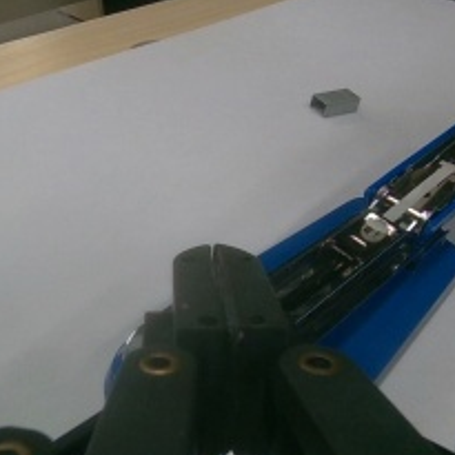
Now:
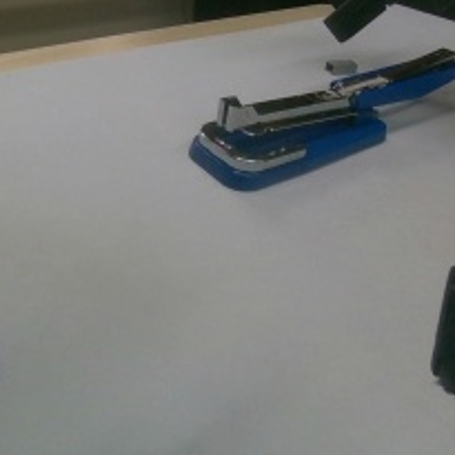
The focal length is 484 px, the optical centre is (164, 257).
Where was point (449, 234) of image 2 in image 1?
out of view
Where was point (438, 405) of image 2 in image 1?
out of view
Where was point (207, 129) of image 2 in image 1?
[143, 359]
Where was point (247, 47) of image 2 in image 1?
[184, 72]
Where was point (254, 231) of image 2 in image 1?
out of view
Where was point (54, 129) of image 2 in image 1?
out of view
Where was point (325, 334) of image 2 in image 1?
out of view
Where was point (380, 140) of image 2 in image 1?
out of view
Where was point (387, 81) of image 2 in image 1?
out of view
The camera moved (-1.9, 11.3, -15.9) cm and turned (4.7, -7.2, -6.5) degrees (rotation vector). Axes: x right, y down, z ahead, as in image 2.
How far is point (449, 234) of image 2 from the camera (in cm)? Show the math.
Same point in image 1: out of view, so can't triangulate
Estimated depth: about 25.2 cm
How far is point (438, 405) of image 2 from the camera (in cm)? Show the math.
Same point in image 1: out of view, so can't triangulate
Estimated depth: about 17.5 cm
